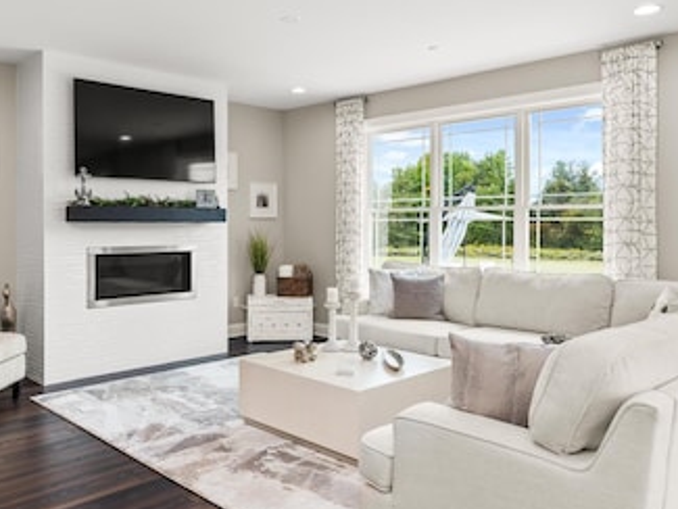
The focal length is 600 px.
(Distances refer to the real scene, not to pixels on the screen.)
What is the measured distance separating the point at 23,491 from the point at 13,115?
3.49 m

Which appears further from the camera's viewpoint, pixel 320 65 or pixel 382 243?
pixel 382 243

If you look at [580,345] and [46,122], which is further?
[46,122]

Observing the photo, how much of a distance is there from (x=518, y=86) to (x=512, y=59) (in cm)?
29

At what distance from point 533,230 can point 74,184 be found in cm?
402

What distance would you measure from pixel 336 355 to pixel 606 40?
3.18 metres

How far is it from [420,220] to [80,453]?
409 cm

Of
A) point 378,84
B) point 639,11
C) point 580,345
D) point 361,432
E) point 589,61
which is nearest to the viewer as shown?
point 580,345

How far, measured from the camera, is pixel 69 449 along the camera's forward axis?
11.2ft

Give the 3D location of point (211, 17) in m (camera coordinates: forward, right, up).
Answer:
(4.01, -0.88, 1.63)

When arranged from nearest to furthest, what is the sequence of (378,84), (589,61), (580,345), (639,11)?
(580,345) < (639,11) < (589,61) < (378,84)

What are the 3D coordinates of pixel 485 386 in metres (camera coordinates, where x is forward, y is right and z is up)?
(2.23, 0.51, -0.47)

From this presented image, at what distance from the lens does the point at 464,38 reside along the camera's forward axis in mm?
4623

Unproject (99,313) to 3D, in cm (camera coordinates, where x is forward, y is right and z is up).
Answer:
(501, -207, -51)

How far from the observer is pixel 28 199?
4.88 metres

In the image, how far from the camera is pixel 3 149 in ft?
16.4

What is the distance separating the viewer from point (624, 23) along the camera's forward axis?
172 inches

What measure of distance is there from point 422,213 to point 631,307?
2380 millimetres

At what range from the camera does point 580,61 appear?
5121 millimetres

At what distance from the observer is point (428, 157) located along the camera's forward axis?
20.6 feet

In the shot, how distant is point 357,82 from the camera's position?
5996mm

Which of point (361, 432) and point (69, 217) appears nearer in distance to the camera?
point (361, 432)

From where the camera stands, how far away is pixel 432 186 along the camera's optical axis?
624 centimetres
